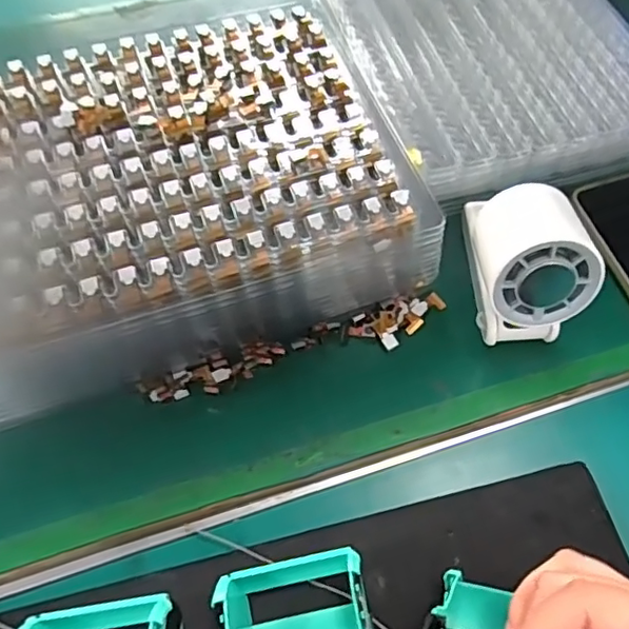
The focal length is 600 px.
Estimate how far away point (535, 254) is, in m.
0.323
